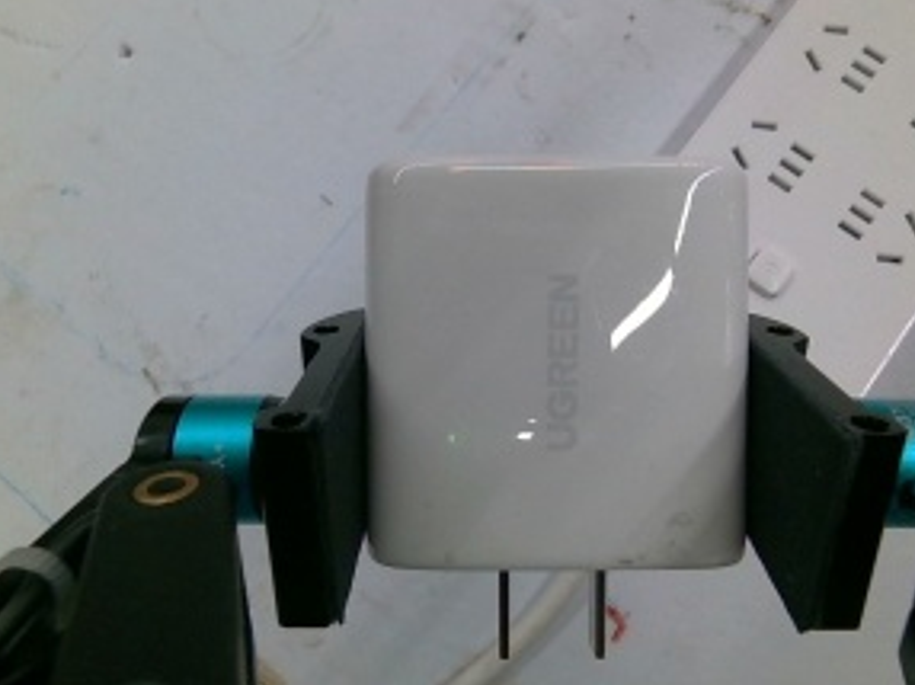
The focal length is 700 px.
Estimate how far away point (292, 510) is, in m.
0.07
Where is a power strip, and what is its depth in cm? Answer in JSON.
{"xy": [884, 110], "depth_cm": 21.7}
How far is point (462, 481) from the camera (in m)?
0.09
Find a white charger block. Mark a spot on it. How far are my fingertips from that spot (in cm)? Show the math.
Where the fingertips would meet: pixel (542, 401), depth ≈ 11.4 cm
White charger block: pixel (555, 296), depth ≈ 9.0 cm
Forward = object depth - fingertip depth = 9.0 - 11.4 = -2.4 cm
Right of the fingertips ≈ 0.0 cm
Down from the fingertips ≈ -1.5 cm
Total distance = √(forward² + right² + down²) = √((-2.4)² + 0.0² + (-1.5)²) = 2.8 cm
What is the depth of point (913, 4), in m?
0.22
